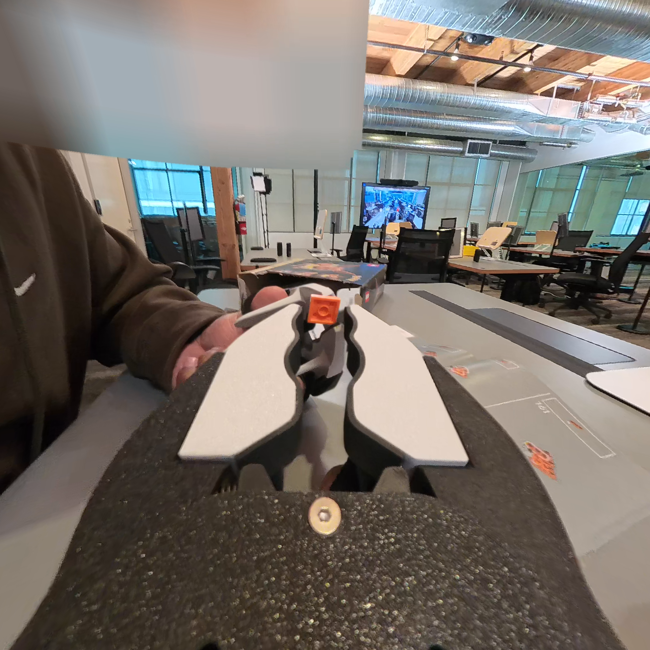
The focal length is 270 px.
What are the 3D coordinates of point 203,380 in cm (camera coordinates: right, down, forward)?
(-3.7, 1.7, 8.3)

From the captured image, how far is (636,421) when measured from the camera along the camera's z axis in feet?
0.879

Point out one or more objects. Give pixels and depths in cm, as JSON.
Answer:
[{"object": "plate", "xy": [323, 308], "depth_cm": 14.6}, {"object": "brown sleeve", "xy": [144, 307], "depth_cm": 31.7}, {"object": "dark Lego box", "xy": [316, 274], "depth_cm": 56.1}, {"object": "grey table", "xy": [433, 325], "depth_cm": 51.2}]

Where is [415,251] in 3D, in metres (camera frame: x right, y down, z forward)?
(0.760, -0.615, 2.289)

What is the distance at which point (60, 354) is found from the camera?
0.244 metres

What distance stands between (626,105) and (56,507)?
7.177m

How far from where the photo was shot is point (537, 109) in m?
4.300

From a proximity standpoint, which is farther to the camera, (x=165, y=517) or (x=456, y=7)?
(x=456, y=7)

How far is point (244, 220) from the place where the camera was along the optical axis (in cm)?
284.9

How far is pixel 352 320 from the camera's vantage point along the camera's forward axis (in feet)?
0.377

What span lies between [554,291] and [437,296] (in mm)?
4906

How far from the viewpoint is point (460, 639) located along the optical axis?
3.8 centimetres

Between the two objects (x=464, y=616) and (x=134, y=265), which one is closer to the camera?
(x=464, y=616)

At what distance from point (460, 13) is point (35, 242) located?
3.341 metres

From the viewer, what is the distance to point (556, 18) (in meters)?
2.253

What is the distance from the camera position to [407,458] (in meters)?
0.064

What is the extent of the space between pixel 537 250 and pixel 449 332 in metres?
4.823

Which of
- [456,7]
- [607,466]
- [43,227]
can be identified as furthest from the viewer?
[456,7]
